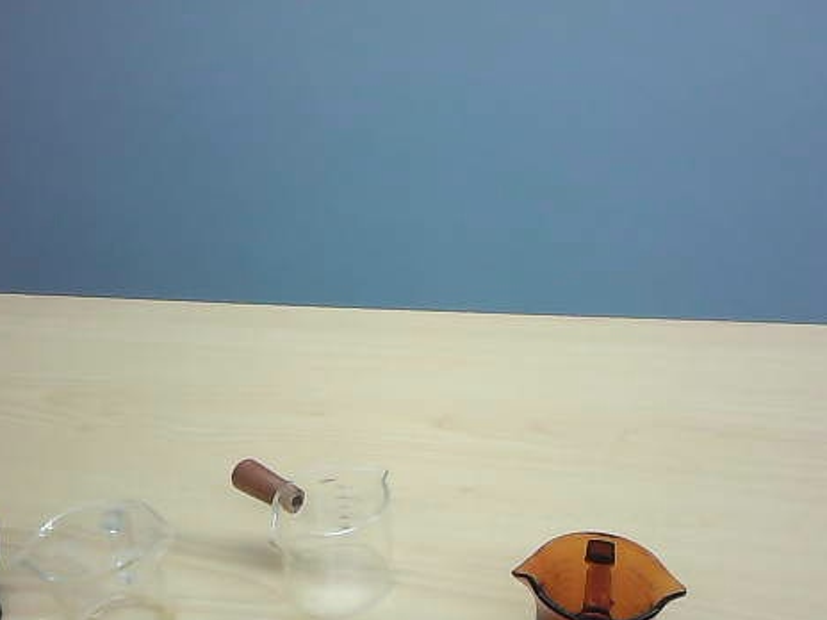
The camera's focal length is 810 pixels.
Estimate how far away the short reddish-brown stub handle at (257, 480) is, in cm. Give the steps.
Actual size ≈ 4.7 cm
Endpoints: (232, 468), (304, 504)
Size in pixels = sqrt((304 - 232)^2 + (504 - 468)^2) = 80 px
Distance from the camera = focal length * actual size / size in pixels = 810 * 4.7 / 80 = 47.6 cm
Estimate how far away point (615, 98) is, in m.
0.807
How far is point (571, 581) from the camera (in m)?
0.378
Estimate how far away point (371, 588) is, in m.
0.436
